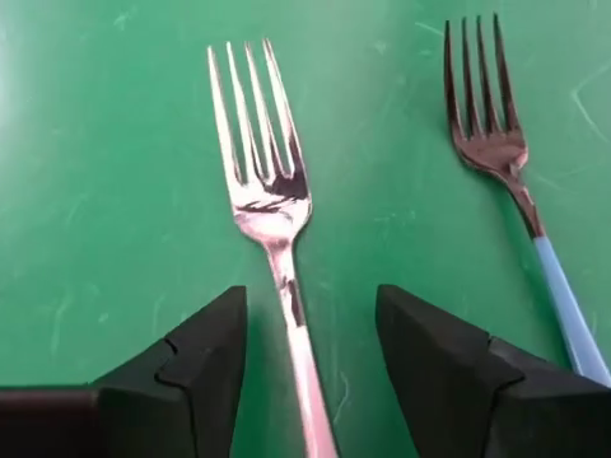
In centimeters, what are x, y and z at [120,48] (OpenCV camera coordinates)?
(-7.7, -7.5, 16.5)

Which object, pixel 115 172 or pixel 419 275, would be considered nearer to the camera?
pixel 419 275

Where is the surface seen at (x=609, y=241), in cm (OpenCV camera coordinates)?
(7.6, 0.3, 10.8)

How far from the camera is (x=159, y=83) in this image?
15.2 centimetres

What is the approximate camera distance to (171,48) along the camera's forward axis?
162 mm

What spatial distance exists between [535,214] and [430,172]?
29 millimetres

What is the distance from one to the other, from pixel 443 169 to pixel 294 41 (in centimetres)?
7.8

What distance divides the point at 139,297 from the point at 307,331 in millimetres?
47

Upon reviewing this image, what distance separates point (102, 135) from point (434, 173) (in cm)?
11.3

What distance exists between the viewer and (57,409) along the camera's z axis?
0.033 m

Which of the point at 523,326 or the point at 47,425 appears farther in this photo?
the point at 523,326

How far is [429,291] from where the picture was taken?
10.5cm

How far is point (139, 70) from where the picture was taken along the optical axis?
0.516 ft

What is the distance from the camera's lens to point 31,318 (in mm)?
109

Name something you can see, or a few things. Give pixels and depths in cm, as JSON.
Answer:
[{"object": "orange fork", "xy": [274, 216], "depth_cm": 11.8}]

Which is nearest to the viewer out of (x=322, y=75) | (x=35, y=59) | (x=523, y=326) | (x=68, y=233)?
(x=523, y=326)

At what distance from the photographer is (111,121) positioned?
14.5cm

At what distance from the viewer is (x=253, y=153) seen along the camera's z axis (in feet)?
0.428
